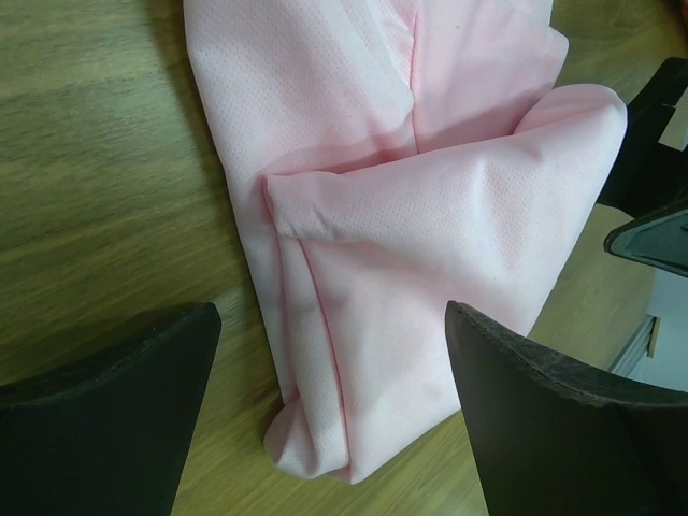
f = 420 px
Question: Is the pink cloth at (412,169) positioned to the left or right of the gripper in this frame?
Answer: Right

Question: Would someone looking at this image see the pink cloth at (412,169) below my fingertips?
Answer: No

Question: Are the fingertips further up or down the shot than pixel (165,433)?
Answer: Up

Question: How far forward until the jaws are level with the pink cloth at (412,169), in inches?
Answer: 1.5 in

